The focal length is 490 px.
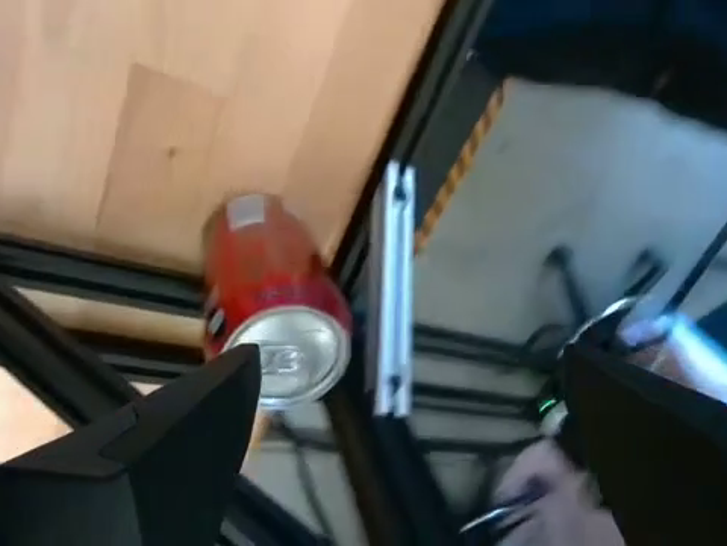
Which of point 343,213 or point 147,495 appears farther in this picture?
point 343,213

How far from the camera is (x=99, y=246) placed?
0.923 ft

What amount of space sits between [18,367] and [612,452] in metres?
0.217

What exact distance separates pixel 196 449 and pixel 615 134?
1434 mm

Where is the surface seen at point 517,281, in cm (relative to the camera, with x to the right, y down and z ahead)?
(44.8, 2.5, 142.9)

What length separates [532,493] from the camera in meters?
1.965

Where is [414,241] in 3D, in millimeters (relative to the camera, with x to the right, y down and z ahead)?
(31, -19, 297)

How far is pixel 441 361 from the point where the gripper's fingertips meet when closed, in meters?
0.290

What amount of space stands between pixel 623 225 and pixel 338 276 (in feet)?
4.476

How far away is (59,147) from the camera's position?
0.251 metres

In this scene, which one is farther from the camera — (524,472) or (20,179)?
(524,472)

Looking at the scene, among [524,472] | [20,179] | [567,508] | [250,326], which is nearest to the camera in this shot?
[250,326]

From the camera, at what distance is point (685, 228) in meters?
1.529

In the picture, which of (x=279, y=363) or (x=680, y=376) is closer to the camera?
(x=279, y=363)

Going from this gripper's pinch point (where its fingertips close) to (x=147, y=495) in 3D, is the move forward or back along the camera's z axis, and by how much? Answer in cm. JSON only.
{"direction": "back", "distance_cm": 4.7}

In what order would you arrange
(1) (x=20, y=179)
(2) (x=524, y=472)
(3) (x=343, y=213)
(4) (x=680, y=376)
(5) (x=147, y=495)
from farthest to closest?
(2) (x=524, y=472)
(4) (x=680, y=376)
(3) (x=343, y=213)
(1) (x=20, y=179)
(5) (x=147, y=495)

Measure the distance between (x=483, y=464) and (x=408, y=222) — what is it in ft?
5.838

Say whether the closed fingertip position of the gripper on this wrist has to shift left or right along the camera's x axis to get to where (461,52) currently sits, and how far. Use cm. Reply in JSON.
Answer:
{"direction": "right", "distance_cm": 4.7}

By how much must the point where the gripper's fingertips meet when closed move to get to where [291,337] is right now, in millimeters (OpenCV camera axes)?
(-40, 7, 99)

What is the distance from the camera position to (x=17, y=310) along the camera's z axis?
0.703 feet

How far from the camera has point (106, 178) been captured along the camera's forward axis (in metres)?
0.266

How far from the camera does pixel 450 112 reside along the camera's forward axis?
0.301 m

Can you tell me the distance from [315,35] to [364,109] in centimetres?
4.9

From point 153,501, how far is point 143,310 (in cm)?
25.6

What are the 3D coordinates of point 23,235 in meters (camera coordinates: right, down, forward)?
(-0.186, -0.020, 0.266)

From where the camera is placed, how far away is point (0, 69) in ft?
0.748

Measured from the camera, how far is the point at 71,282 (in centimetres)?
27.1
